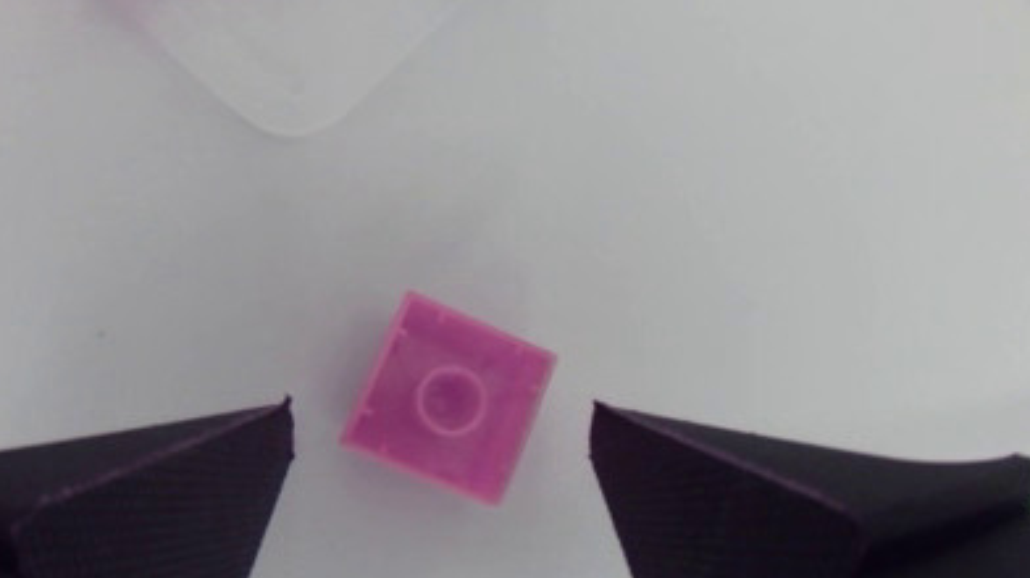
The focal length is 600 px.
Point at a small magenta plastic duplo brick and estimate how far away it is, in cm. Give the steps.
Pixel: (458, 382)
Endpoints: (373, 366), (529, 431)
Size in pixels = √((529 - 373)² + (431 - 366)²) = 169 px
Real size ≈ 3.1 cm
Depth = focal length · real size / size in pixels = 600 · 3.1 / 169 = 11.0 cm
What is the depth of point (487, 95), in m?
0.151
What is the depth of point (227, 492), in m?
0.081
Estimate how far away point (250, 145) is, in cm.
13.7
